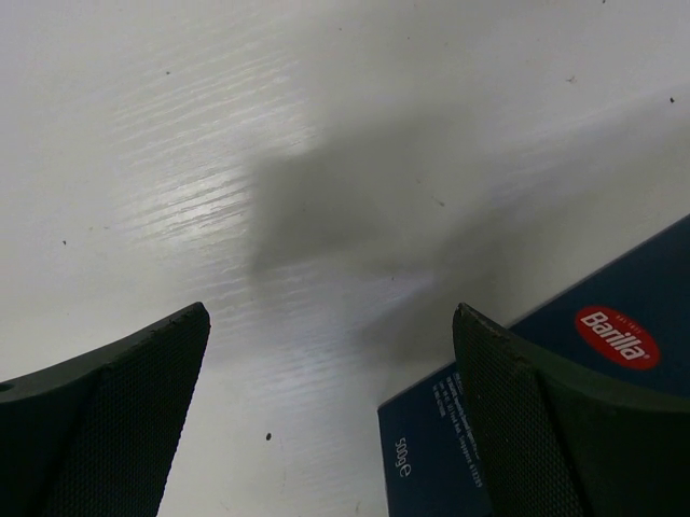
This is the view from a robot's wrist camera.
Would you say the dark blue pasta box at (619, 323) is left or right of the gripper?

right

